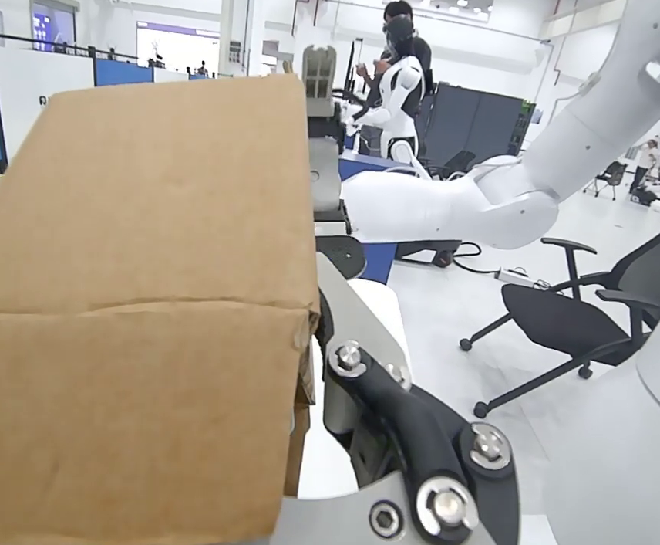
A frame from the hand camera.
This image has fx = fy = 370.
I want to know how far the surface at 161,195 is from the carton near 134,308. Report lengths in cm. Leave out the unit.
2.8
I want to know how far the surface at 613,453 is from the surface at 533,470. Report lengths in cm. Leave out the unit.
120.0
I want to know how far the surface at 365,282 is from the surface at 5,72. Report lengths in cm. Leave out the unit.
376.5
